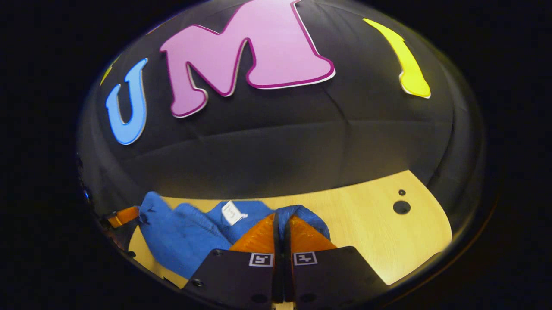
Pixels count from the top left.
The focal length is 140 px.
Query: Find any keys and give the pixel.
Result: Can't see any keys
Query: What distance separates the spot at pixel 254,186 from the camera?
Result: 38.4 cm
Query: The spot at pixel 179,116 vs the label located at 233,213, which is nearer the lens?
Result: The spot at pixel 179,116
